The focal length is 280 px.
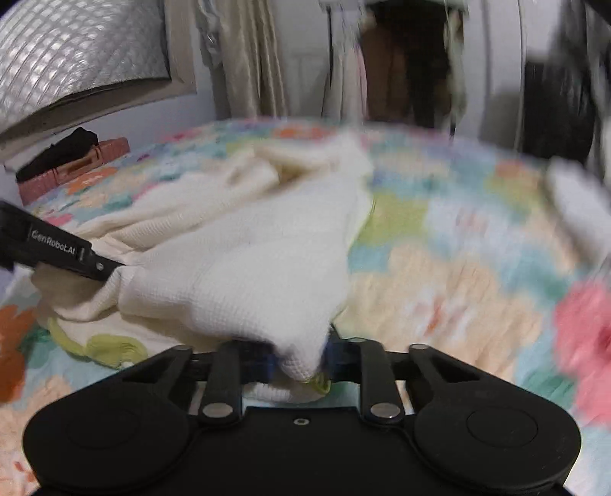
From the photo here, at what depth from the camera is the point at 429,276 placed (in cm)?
22.8

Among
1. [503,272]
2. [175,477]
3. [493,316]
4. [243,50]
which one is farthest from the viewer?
[243,50]

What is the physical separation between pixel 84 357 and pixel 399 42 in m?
1.251

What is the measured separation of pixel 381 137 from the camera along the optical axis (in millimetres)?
639

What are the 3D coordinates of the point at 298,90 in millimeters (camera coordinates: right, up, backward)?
(-17, 1023, -1456)

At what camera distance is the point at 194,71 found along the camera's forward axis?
125.2 centimetres

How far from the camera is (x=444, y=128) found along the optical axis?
0.952 m

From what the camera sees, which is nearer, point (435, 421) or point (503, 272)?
point (435, 421)

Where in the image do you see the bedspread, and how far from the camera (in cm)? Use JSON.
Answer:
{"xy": [439, 286], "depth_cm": 21.6}

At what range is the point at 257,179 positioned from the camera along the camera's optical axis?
0.865 ft

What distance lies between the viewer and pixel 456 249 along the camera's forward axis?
25.6 cm

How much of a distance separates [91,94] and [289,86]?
44.23 inches

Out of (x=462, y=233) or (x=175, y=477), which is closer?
(x=175, y=477)

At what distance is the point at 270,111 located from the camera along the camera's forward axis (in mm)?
1366

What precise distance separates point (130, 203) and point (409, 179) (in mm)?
450

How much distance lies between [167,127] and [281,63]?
75.7cm

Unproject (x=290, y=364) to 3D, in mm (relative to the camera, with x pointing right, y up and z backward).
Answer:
(-4, -38, -102)

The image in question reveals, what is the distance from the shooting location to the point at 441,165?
468mm

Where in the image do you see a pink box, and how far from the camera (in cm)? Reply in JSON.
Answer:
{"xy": [76, 168], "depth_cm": 67.3}
